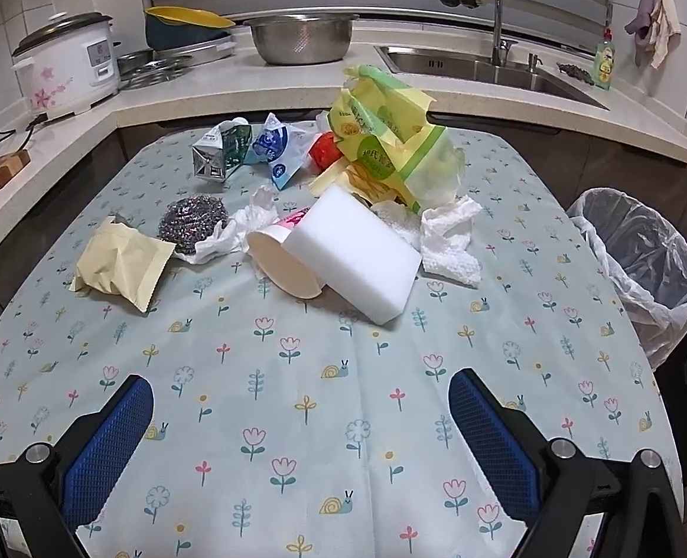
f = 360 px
From the camera, how far is the spot at (179, 316)?
a. 528 millimetres b. 963 millimetres c. 290 millimetres
c. 290 millimetres
From the camera's point of view, is the spot at (394, 88) or the spot at (274, 503) farther away?
a. the spot at (394, 88) b. the spot at (274, 503)
a. the spot at (394, 88)
Depth to the spot at (592, 420), please.
a. 215 millimetres b. 585 millimetres c. 355 millimetres d. 130 millimetres
a. 215 millimetres
Depth to the spot at (415, 148), please.
a. 168 millimetres b. 519 millimetres c. 96 millimetres d. 296 millimetres
d. 296 millimetres
camera distance: the spot at (48, 522) less than the spot at (158, 87)?
a. Yes b. No
a. Yes
Tell me the distance between the spot at (592, 420) and the spot at (415, 148).
a. 951 millimetres b. 266 millimetres c. 141 millimetres d. 503 millimetres
b. 266 millimetres
